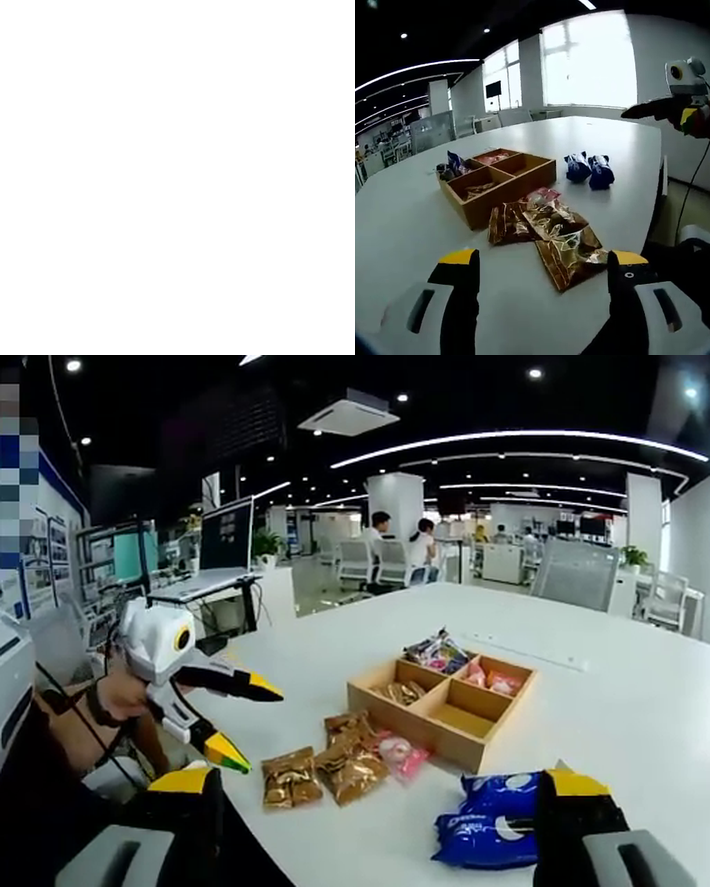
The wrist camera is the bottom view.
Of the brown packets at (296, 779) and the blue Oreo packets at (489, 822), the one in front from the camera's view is the blue Oreo packets.
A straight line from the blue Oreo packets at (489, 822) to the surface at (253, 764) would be 26cm long.
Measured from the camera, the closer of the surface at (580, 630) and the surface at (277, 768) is the surface at (277, 768).
